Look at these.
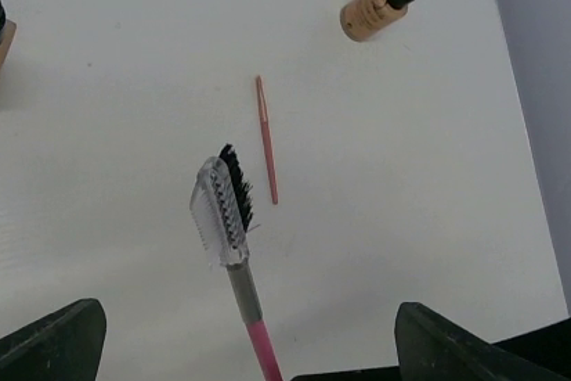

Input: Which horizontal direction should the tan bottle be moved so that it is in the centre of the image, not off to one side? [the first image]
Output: Left
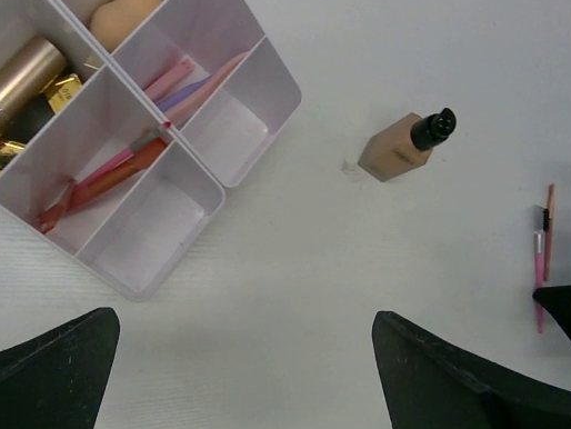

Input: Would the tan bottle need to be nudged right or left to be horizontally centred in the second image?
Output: Left
